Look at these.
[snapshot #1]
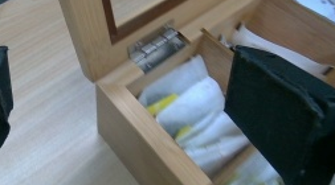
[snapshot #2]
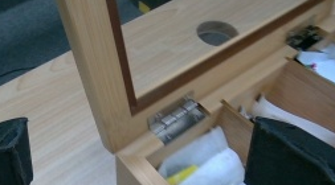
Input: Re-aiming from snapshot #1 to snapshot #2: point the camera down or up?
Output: up
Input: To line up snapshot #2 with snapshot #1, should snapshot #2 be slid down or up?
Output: up
